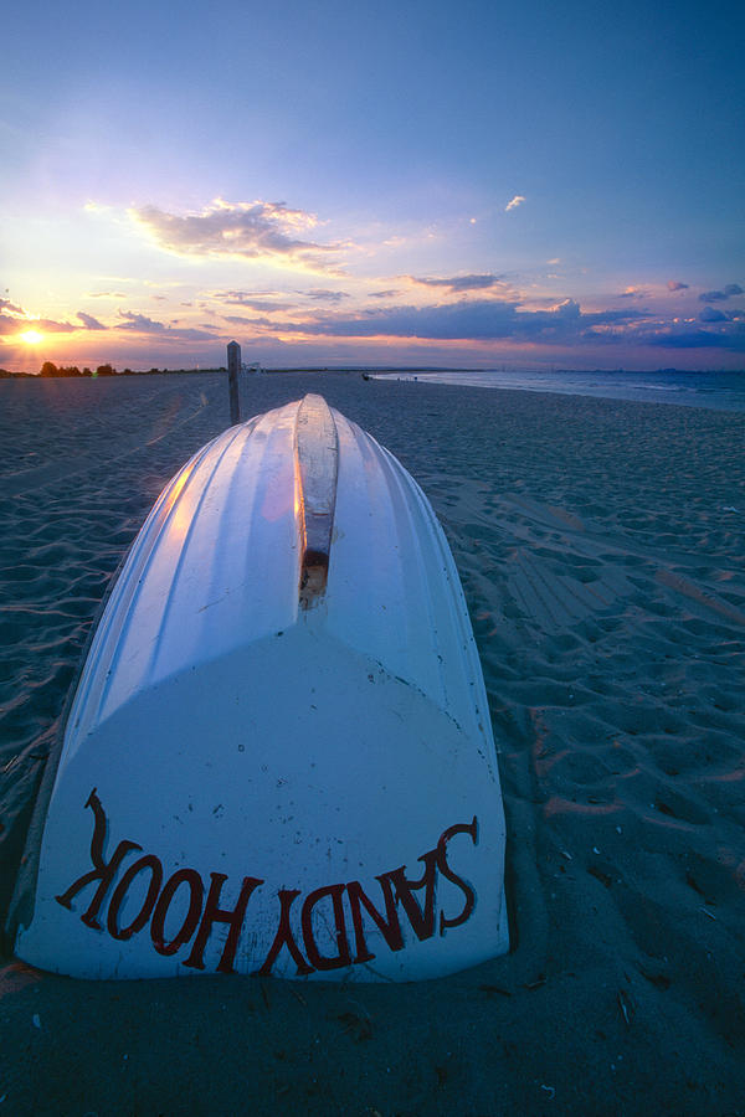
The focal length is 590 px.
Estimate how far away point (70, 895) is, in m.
1.88
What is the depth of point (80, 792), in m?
1.91
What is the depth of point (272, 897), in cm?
186.7
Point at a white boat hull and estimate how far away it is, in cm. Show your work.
Pixel: (279, 735)
Edge pixels: (240, 968), (329, 412)
Size in the image = sqrt((329 - 240)^2 + (968 - 412)^2) = 563 px
Physical size: about 183.3 cm
Distance = focal length * physical size / size in the image = 590 * 183.3 / 563 = 192.1 cm
